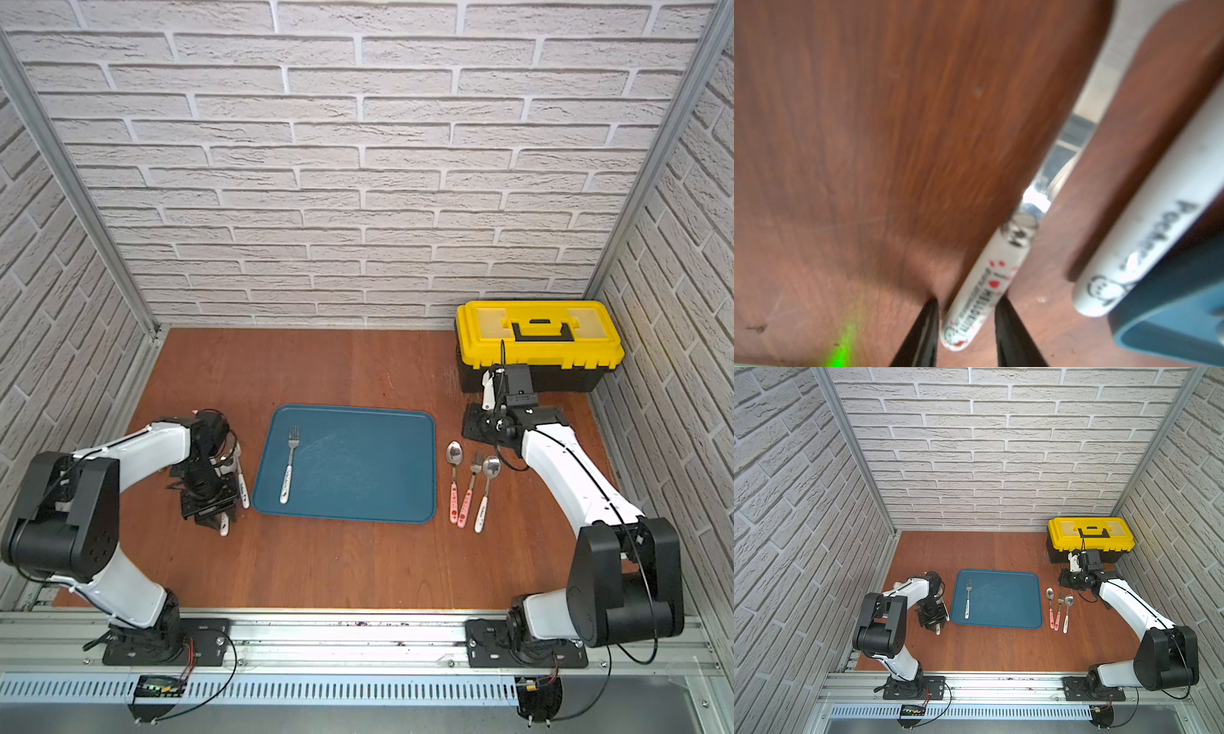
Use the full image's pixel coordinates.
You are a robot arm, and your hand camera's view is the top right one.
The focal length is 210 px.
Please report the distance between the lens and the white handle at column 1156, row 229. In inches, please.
2.0 inches

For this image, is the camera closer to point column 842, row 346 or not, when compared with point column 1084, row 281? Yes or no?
No

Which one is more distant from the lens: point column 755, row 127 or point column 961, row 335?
Point column 961, row 335

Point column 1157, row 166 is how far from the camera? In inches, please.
1.9 inches

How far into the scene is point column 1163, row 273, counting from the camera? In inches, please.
2.7 inches

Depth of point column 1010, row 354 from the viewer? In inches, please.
2.7 inches

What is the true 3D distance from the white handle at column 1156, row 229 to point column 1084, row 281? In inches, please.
1.1 inches

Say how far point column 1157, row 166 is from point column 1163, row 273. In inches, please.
1.7 inches

